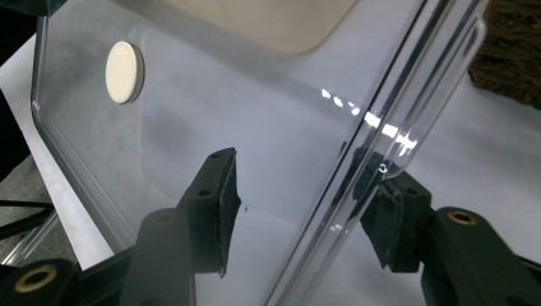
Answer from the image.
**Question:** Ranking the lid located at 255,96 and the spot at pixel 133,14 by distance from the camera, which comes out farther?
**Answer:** The spot at pixel 133,14

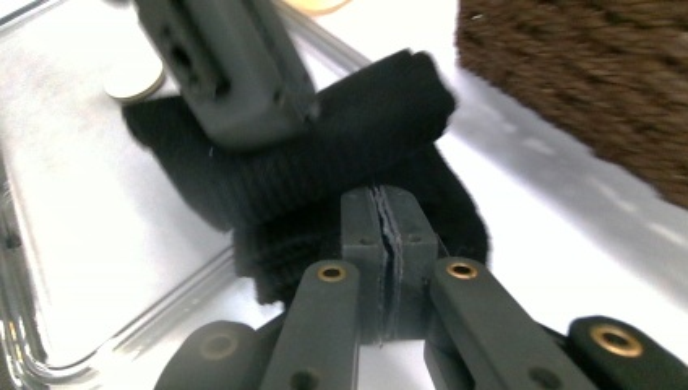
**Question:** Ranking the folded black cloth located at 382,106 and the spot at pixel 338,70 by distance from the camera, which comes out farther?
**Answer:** The spot at pixel 338,70

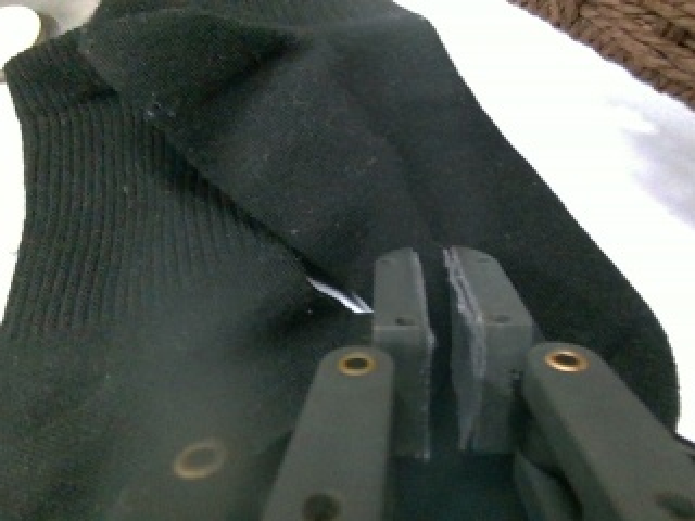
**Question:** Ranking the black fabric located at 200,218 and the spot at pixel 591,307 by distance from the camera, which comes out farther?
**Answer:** The black fabric located at 200,218

